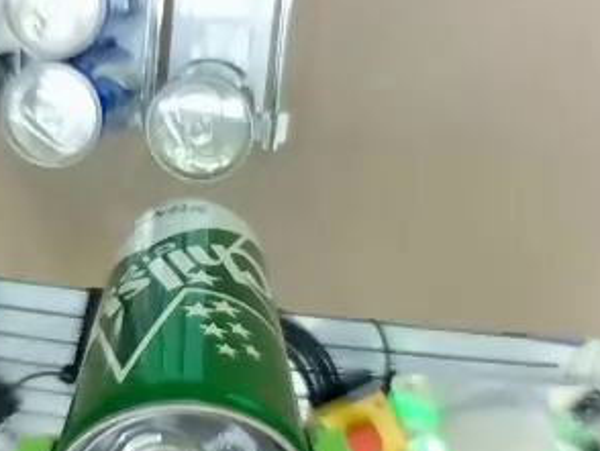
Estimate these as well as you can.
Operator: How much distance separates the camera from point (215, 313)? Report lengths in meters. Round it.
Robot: 0.15 m.
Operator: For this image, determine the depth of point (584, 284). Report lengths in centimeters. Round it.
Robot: 54 cm.
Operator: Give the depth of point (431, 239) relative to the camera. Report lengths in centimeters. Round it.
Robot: 52 cm.
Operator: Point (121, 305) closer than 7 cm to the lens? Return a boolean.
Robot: False
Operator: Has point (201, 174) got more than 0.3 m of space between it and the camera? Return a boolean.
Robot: True
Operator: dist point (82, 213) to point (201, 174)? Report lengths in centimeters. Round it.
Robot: 18 cm.
